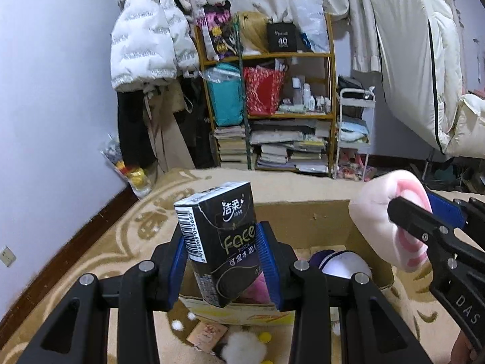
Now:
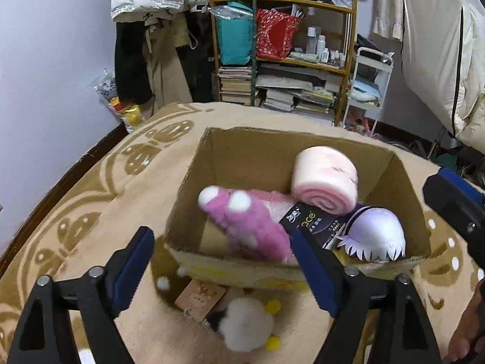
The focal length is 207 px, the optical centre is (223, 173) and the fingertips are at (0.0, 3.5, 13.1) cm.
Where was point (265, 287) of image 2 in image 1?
[257, 323]
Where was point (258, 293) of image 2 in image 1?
[253, 329]
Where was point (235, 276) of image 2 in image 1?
[232, 316]
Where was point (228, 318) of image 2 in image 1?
[228, 346]
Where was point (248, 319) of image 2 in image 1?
[243, 346]
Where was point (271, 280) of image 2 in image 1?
[261, 317]
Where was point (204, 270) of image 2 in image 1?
[208, 312]
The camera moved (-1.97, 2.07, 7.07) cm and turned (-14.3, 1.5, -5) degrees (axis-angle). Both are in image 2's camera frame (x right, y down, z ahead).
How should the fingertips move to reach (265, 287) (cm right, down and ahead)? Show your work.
Match in image 1: (257, 323)
Lens distortion: too large to triangulate
Estimated depth ≈ 19.1 cm
Right of the camera ≈ 4.4 cm
Down from the camera ≈ 12.0 cm
From the fingertips = (right, down, depth) − fingertips = (4.4, 12.0, 19.1) − (0.0, 3.5, 13.1) = (4.4, 8.5, 6.0) cm
Between the fingers? no
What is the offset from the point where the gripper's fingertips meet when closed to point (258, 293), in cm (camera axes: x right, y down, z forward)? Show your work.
Match in image 1: (253, 329)
Lens distortion: too large to triangulate
Estimated depth ≈ 20.4 cm
Right of the camera ≈ 4.0 cm
Down from the camera ≈ 13.7 cm
From the fingertips = (right, down, depth) − fingertips = (4.0, 13.7, 20.4) − (0.0, 3.5, 13.1) = (4.0, 10.2, 7.3) cm
Between the fingers? no
